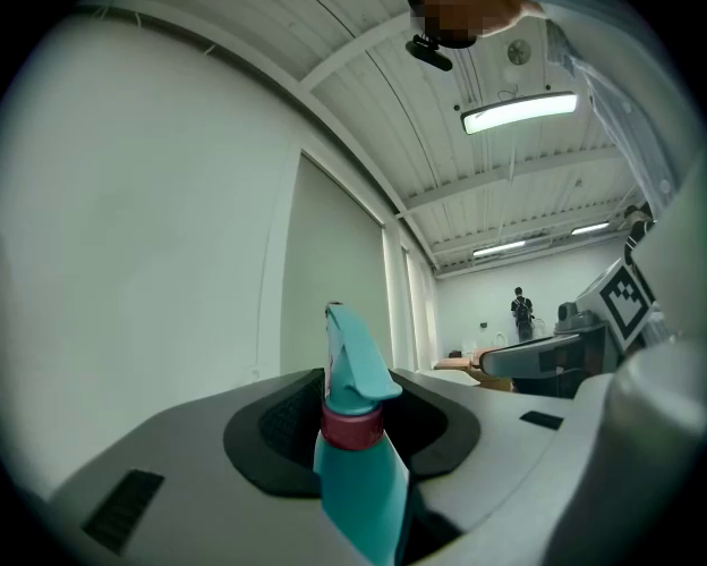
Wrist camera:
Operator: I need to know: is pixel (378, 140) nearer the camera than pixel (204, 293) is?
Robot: no
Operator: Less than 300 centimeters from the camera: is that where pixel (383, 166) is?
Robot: yes
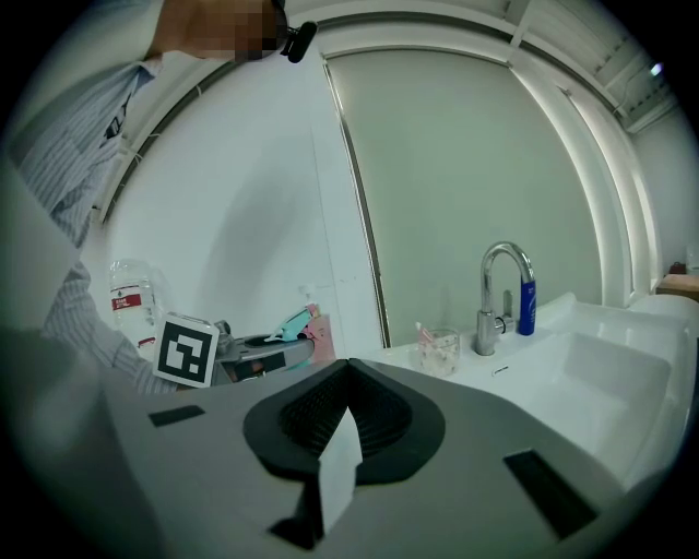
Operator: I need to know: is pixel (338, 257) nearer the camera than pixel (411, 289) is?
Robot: yes
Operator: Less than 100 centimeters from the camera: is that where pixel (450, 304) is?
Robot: yes
